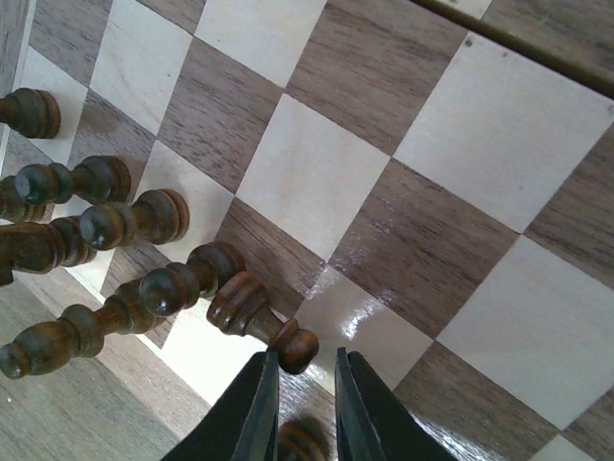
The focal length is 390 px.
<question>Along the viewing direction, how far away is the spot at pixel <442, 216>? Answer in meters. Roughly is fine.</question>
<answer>Somewhere near 0.08 m.</answer>
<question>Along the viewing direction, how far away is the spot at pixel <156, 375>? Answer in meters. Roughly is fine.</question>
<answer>Somewhere near 0.13 m.</answer>
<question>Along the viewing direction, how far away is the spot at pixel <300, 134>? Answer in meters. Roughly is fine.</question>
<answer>Somewhere near 0.09 m.</answer>
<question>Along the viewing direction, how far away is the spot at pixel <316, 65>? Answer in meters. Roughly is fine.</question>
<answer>Somewhere near 0.09 m.</answer>
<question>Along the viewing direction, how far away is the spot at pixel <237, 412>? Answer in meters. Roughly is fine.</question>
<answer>Somewhere near 0.06 m.</answer>
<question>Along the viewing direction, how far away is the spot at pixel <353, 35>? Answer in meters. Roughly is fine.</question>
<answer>Somewhere near 0.09 m.</answer>
